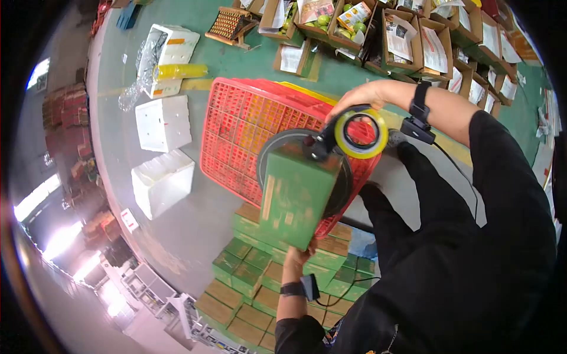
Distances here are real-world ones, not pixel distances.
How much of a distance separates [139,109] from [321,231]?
215.5cm

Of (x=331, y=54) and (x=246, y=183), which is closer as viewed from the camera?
(x=246, y=183)

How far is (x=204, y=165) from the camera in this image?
0.682 metres

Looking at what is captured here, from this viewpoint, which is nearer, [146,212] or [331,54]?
[331,54]

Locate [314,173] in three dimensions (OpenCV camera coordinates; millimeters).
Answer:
(47, -9, 346)

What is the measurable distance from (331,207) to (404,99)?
1.224ft

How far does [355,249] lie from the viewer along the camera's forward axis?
1265 millimetres

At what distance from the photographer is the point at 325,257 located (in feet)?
3.058

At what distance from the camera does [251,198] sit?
2.177 feet

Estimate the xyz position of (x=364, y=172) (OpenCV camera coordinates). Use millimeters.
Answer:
(201, -16, 466)

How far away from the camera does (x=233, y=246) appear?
42.43 inches

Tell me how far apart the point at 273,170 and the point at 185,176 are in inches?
58.25

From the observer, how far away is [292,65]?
0.845m

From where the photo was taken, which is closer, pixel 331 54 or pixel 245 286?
pixel 331 54

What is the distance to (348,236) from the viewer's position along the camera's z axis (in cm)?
102.0

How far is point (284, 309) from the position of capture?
35.6cm

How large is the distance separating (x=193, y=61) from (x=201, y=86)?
0.862 ft

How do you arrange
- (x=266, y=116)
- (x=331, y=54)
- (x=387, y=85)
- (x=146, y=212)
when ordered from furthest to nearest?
1. (x=146, y=212)
2. (x=331, y=54)
3. (x=266, y=116)
4. (x=387, y=85)

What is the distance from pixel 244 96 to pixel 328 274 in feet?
3.363

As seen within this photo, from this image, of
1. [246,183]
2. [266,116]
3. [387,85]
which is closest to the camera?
[387,85]

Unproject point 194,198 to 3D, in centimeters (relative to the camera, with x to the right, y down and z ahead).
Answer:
(-107.5, 22.8, 183.2)

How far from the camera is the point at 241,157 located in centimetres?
59.8

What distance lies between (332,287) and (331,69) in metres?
1.373
